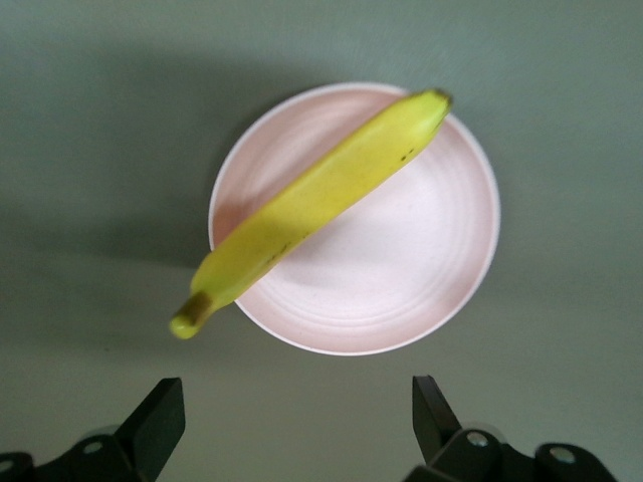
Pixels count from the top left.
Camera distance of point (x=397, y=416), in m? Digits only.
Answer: 0.361
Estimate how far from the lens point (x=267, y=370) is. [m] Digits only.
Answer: 0.340
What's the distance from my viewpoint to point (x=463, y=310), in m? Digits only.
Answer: 0.318
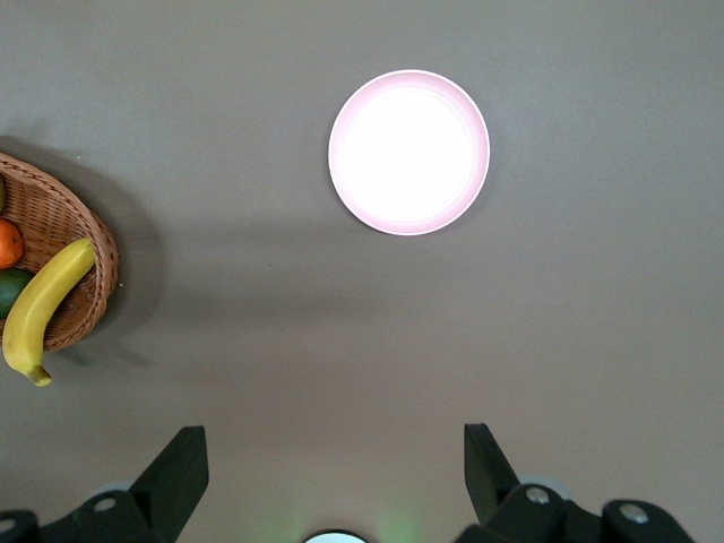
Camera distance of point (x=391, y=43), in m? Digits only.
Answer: 0.529
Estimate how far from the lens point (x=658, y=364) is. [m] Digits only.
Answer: 0.603
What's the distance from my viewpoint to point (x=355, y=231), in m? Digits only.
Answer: 0.583
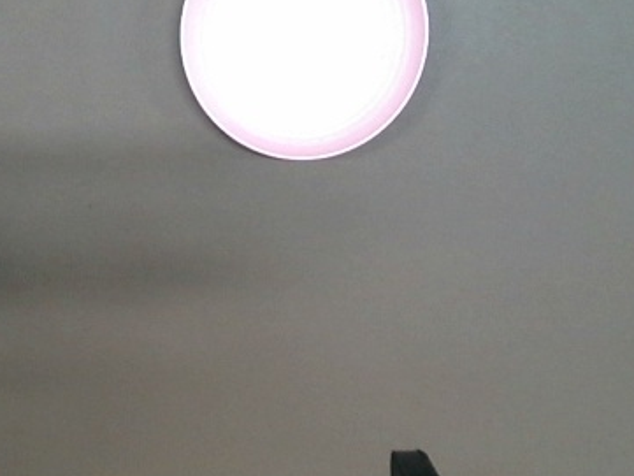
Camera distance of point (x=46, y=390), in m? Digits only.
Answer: 0.625
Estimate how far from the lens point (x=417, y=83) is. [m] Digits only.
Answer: 0.548
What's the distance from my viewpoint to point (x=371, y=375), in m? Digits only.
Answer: 0.640
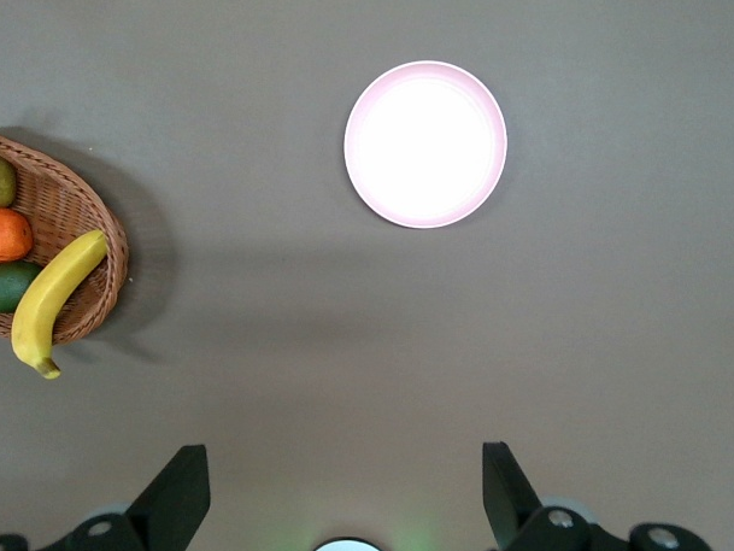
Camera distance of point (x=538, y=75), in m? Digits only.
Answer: 0.562
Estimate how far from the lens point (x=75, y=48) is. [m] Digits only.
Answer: 0.597
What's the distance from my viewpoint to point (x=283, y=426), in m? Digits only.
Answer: 0.680
